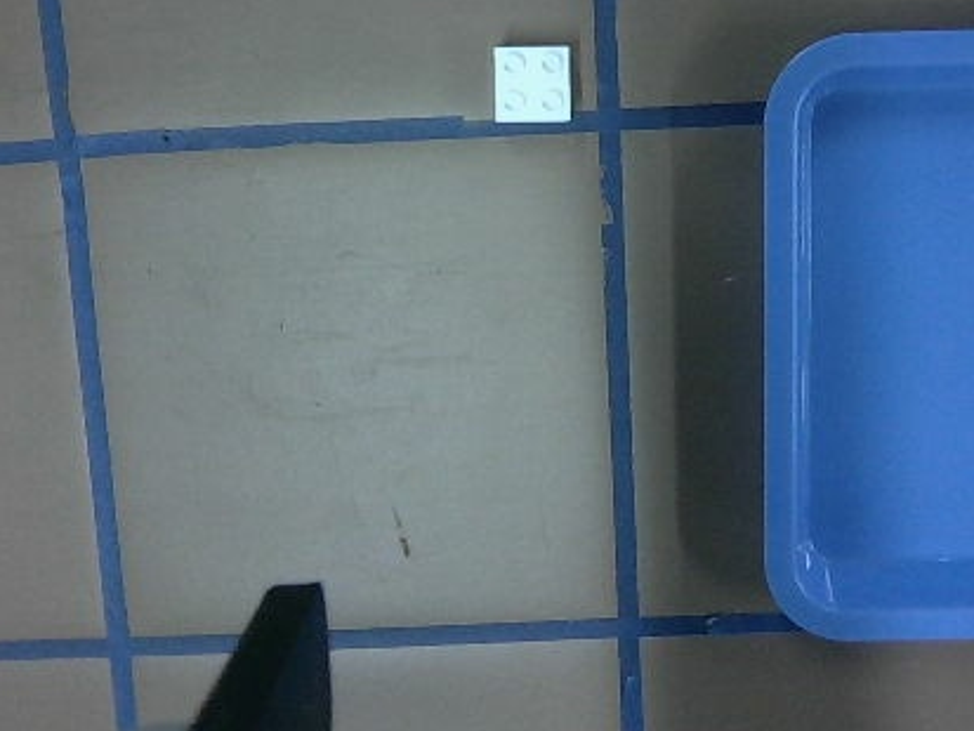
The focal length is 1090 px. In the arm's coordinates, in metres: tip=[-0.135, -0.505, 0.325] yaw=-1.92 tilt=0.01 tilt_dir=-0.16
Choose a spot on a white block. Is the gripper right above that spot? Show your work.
White block: pixel (531, 76)
Spot straight below the gripper: (602, 262)
Gap right in the picture: about -0.029 m
Gap up in the picture: about 0.083 m
Picture right, in the arm's axes = (cos(yaw), sin(yaw)) = (cos(-1.92), sin(-1.92)) = (-0.342, -0.940)
Picture up, in the arm's axes = (-sin(yaw), cos(yaw)) = (0.940, -0.342)
Move = gap right * picture right + gap up * picture up = -0.029 * (-0.342, -0.940) + 0.083 * (0.940, -0.342) = (0.088, -0.001) m
Target = tip + move = (-0.135, -0.505) + (0.088, -0.001) = (-0.047, -0.506) m
Length of the move = sqrt(0.088^2 + (-0.001)^2) = 0.088 m
Lined up (within 0.02 m)? 0.088 >= 0.02, so no
